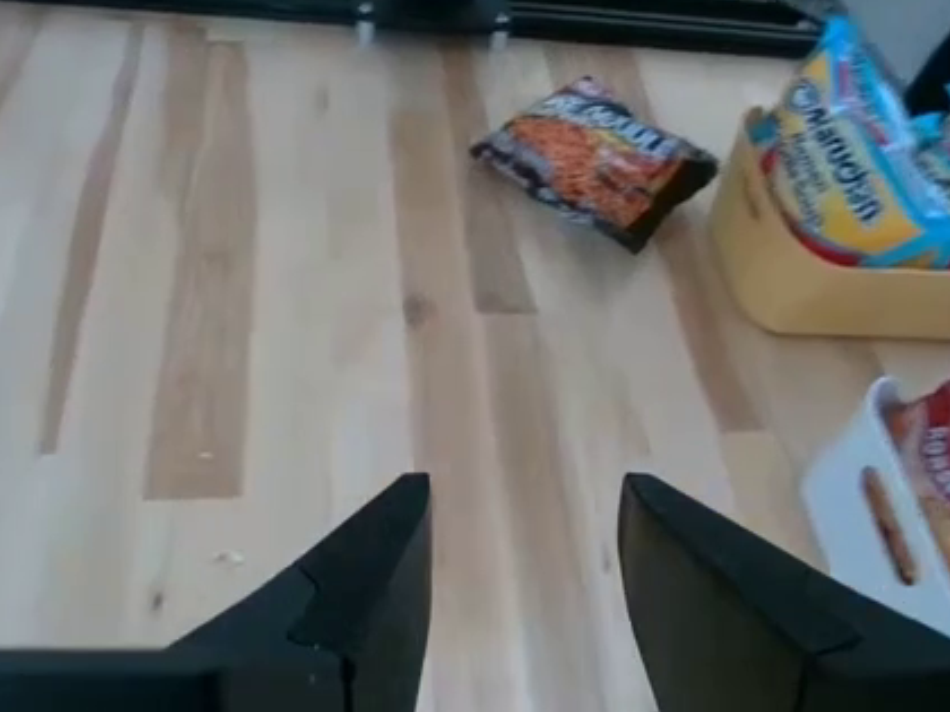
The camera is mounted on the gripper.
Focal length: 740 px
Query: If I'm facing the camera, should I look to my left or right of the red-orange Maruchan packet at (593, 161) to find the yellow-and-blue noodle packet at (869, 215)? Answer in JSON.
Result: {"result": "left"}
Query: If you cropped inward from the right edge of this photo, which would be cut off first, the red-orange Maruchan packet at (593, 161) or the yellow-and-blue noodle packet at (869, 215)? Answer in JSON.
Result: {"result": "the yellow-and-blue noodle packet"}
